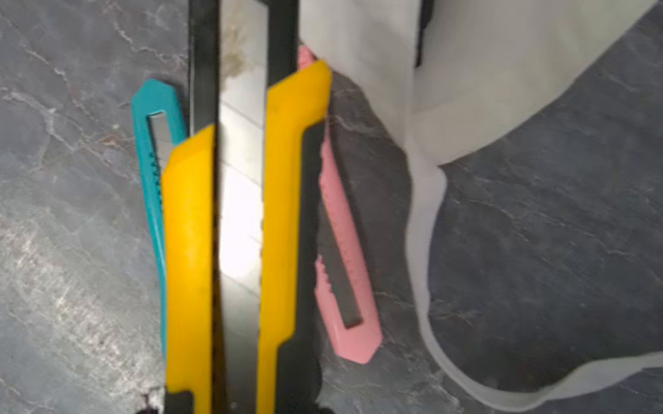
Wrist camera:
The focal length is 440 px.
In this image, the depth of the yellow knife at 242,189 is roughly eight centimetres.
In this image, the depth of pixel 480,388 is roughly twenty-three centimetres.
In this image, the depth of pixel 555,263 is roughly twenty-four centimetres.
In this image, the depth of pixel 65,10 is roughly twenty centimetres.
In this image, the depth of pixel 350,324 is roughly twenty-two centimetres.
In this image, the depth of pixel 362,149 is roughly twenty-three centimetres.
